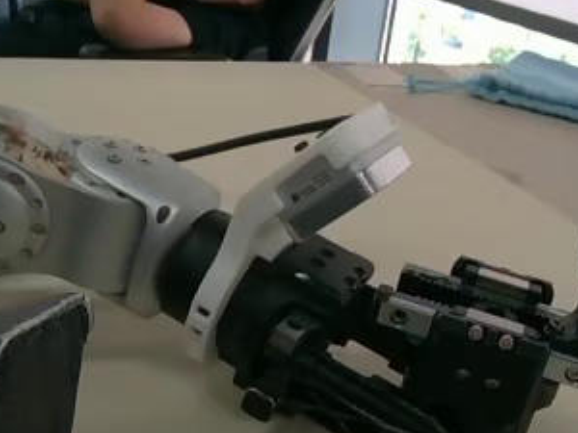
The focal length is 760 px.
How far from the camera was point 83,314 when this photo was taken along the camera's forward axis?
10.4cm

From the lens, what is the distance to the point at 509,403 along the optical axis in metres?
0.242

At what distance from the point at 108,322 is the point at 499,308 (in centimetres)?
16.5

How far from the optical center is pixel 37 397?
83mm

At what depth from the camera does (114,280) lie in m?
0.290

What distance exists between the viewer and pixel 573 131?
0.725 meters

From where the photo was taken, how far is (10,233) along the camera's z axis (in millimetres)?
275

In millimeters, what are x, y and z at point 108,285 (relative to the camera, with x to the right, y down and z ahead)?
(-68, 27, 292)

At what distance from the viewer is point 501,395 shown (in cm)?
24.3

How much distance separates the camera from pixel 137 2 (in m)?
1.144

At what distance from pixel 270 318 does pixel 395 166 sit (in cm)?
6.8

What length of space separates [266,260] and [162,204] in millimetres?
45

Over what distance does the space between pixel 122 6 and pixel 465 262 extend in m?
0.961

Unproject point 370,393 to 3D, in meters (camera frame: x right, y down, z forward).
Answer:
(0.028, 0.059, 0.252)

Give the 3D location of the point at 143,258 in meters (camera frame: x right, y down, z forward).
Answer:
(-0.054, 0.016, 0.286)

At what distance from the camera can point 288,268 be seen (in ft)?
0.886

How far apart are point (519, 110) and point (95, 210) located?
1.937 ft
